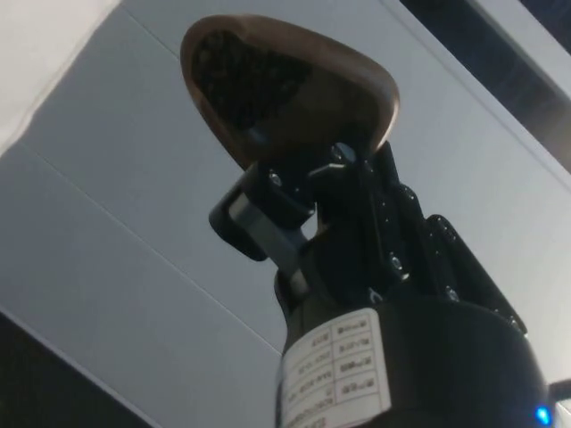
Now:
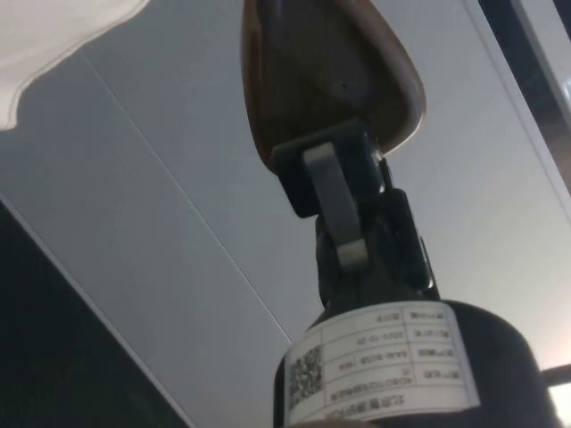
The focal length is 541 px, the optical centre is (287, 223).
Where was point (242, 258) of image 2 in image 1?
[263, 327]
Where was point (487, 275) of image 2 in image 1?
[518, 285]
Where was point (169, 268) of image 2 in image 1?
[196, 355]
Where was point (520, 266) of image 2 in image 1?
[550, 266]
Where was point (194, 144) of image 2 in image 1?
[185, 229]
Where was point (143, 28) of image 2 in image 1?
[108, 138]
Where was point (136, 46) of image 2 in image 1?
[106, 156]
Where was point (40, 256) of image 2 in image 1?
[73, 373]
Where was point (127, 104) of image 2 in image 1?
[113, 210]
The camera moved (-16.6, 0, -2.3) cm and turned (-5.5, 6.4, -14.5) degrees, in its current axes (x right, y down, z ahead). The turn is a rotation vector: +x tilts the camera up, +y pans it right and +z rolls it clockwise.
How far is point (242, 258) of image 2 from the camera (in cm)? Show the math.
Match in image 1: (263, 327)
Lens distortion: small
Without the rotation = (263, 327) rotated by (5.5, -6.4, 14.5) degrees = (184, 259)
Parallax in x = 184 - 242 = -58 px
Pixels from centre = 184 - 287 = -103 px
Depth = (focal length · move right - pixels from centre · move ahead) / parallax = (541 · (-16.6) - (-103) · (-2.3)) / (-58) = (-8980.6 - 236.9) / (-58) = -9217.5 / (-58) = 158.9 cm
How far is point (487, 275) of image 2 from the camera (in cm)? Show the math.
Match in image 1: (518, 285)
Lens distortion: small
Without the rotation = (518, 285) rotated by (5.5, -6.4, 14.5) degrees = (433, 278)
Parallax in x = 433 - 487 = -54 px
Pixels from centre = 433 - 287 = 146 px
Depth = (focal length · move right - pixels from centre · move ahead) / parallax = (541 · (-16.6) - 146 · (-2.3)) / (-54) = (-8980.6 - (-335.8)) / (-54) = -8644.8 / (-54) = 160.1 cm
